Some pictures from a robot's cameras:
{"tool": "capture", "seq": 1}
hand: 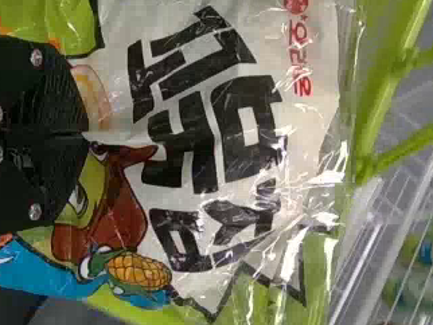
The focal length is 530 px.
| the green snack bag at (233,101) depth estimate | 18 cm |
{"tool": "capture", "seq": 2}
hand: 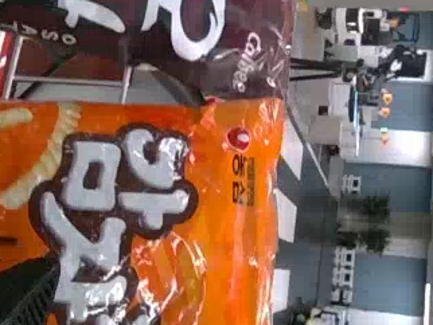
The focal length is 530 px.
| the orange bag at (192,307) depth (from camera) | 25 cm |
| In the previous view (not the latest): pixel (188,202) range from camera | 18 cm |
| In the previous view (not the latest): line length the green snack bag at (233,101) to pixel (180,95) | 2 cm |
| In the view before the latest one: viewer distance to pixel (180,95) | 19 cm |
